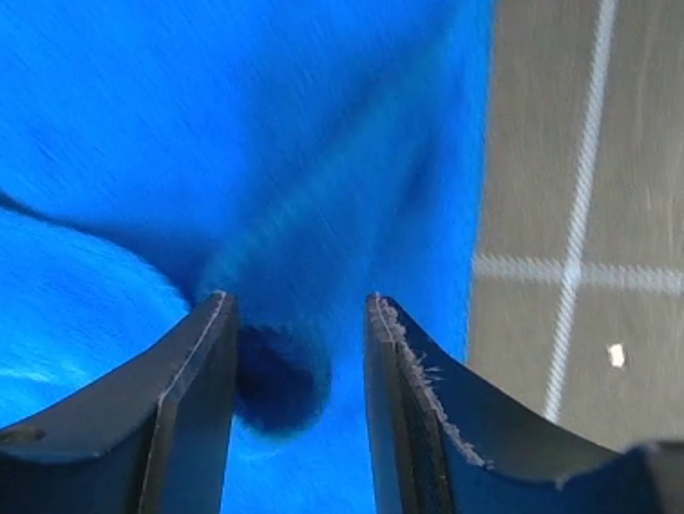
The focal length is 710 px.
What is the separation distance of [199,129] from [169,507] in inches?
4.22

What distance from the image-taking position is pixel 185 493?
0.298 feet

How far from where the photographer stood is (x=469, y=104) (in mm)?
157

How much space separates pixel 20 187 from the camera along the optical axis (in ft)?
0.584

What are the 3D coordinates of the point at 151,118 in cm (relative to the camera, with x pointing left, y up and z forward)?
(4.7, 3.4, 17.0)

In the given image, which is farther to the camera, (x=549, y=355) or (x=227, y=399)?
(x=549, y=355)

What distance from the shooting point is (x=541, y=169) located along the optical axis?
0.162 metres

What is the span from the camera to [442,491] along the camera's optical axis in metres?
0.066

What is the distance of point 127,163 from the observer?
0.573 ft

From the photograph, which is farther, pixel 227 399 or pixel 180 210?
pixel 180 210

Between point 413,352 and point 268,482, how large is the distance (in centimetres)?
10.3

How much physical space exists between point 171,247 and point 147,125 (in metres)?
0.031

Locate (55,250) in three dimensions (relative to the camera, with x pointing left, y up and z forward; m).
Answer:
(0.074, 0.002, 0.179)

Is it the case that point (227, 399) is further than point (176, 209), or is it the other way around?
point (176, 209)

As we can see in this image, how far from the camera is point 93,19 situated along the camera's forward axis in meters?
0.164

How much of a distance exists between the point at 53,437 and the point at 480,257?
0.389 feet

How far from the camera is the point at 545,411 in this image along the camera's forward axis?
180 mm

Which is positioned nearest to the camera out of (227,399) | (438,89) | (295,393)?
(227,399)

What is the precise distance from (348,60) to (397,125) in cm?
1.8

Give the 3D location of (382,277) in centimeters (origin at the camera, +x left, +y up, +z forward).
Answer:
(-0.9, -0.5, 17.0)

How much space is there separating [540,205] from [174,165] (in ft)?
0.288

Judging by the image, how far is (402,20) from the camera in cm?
15.3

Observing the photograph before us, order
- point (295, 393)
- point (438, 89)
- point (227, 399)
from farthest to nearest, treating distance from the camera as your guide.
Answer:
point (295, 393) > point (438, 89) > point (227, 399)
